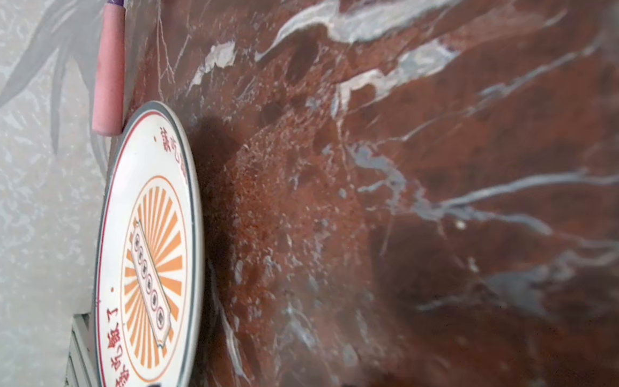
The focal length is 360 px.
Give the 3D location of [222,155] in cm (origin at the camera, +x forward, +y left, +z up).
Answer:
(16.6, 4.2, 1.7)

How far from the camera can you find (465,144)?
0.284ft

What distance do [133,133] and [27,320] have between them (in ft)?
1.027

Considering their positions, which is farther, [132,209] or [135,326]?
[132,209]

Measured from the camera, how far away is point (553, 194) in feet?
0.244

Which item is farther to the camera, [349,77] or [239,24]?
[239,24]

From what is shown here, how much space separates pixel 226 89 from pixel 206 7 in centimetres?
6.0

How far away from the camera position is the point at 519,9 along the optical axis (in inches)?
3.22

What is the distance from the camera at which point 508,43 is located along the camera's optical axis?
0.083 m

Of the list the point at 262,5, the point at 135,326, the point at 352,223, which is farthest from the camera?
the point at 135,326

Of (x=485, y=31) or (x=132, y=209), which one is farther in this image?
(x=132, y=209)

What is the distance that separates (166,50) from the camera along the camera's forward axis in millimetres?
238

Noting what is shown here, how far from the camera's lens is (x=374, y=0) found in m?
0.109

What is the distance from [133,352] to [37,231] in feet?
0.872

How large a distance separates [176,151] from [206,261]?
0.058 m

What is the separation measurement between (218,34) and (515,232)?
0.518 feet

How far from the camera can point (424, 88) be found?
95mm

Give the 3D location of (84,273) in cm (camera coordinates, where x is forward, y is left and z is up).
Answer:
(40.7, 28.0, -9.4)

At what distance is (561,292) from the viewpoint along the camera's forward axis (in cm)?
7.2

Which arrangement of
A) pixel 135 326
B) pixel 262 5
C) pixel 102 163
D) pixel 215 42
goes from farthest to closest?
pixel 102 163
pixel 135 326
pixel 215 42
pixel 262 5

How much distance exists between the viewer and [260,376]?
128 mm

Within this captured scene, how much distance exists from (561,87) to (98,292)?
0.284 meters

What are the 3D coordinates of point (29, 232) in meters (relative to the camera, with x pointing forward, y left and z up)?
(0.365, 0.321, -0.042)
